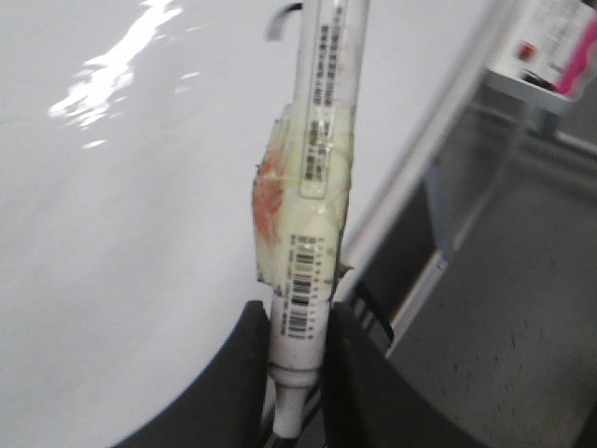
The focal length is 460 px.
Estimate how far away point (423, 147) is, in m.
0.288
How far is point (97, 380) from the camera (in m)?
0.218
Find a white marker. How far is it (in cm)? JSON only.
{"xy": [301, 189], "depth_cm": 9.3}
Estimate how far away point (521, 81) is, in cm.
44.0
